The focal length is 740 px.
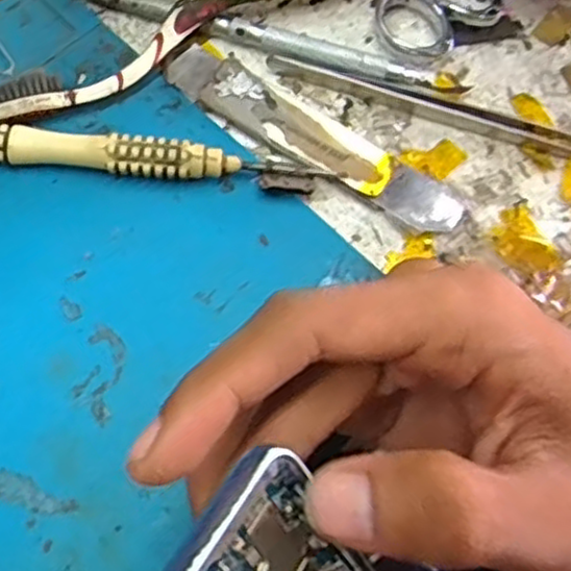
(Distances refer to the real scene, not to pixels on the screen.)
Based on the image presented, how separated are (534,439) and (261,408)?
57 mm

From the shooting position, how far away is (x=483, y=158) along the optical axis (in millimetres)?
266

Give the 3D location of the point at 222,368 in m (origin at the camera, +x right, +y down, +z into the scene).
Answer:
(-0.013, 0.016, 0.146)

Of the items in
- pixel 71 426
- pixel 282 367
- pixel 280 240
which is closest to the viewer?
pixel 282 367

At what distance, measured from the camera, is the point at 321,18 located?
0.280 m

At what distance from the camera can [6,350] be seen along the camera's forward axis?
223mm

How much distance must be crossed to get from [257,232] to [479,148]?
0.285ft

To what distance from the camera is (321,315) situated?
0.150m

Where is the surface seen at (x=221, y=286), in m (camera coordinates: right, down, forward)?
(-0.021, 0.000, 0.238)

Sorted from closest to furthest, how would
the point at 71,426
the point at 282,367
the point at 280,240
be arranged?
1. the point at 282,367
2. the point at 71,426
3. the point at 280,240

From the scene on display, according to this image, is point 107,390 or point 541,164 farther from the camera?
point 541,164

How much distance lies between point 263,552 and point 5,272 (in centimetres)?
12.9

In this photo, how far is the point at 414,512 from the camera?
0.140 meters

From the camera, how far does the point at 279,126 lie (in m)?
0.256

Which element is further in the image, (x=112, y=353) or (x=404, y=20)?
(x=404, y=20)

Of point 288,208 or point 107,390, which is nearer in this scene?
point 107,390

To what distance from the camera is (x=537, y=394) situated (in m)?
0.162

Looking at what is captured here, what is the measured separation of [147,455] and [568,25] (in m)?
0.241

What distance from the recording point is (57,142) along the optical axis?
0.768 feet

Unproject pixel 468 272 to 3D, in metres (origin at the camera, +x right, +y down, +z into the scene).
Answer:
(0.038, -0.003, 0.162)

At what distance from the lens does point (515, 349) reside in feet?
0.522

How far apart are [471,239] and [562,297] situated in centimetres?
3.2

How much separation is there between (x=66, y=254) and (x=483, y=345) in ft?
0.446
